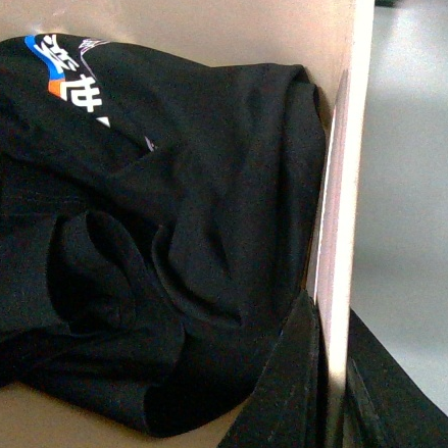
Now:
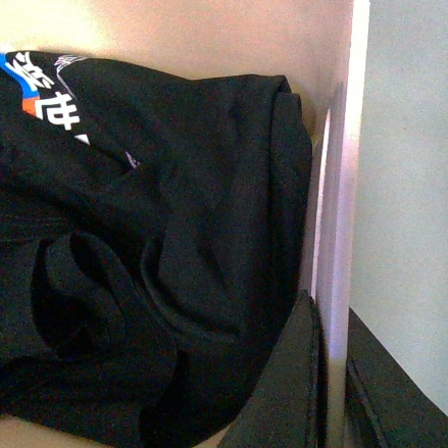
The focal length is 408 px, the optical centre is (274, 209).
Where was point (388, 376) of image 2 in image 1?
on the gripper
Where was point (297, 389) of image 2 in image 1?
on the gripper
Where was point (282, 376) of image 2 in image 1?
on the gripper
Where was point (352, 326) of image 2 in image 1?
on the gripper
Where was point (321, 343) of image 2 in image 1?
on the gripper
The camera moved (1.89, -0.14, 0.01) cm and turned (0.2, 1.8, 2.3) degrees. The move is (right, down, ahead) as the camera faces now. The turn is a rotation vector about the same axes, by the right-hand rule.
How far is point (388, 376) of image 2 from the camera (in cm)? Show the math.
In image 1: it moves with the camera, so can't triangulate
Depth ≈ 7.0 cm
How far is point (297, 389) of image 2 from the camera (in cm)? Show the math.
In image 1: it moves with the camera, so can't triangulate
Depth ≈ 6.8 cm
